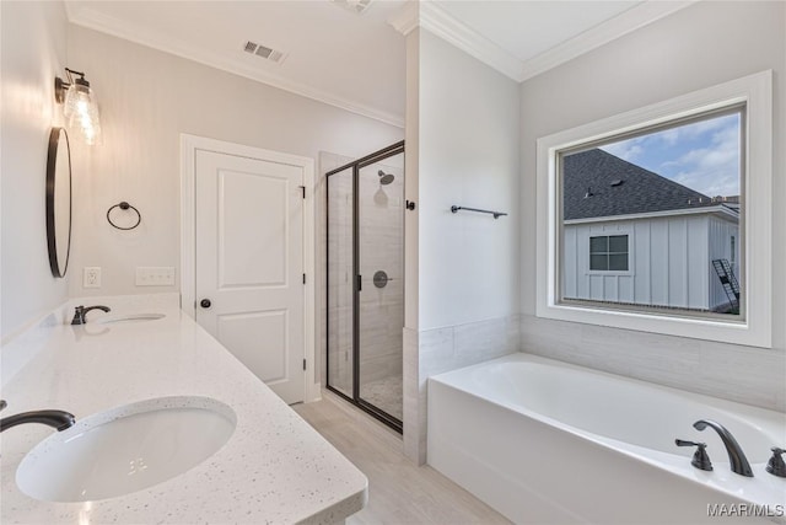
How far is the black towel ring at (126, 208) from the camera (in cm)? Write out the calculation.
Edge pixels: (105, 216), (141, 216)
Actual size ≈ 22.1 cm
Size in pixels = 141 - 105 = 36 px
Focal length ≈ 350 px
Distance = focal length × actual size / size in pixels = 350 × 22.1 / 36 = 214.9 cm
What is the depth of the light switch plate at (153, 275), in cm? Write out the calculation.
Edge pixels: (135, 276), (175, 276)
Actual size ≈ 25.8 cm
Size in pixels = 175 - 135 = 40 px
Distance = focal length × actual size / size in pixels = 350 × 25.8 / 40 = 225.8 cm
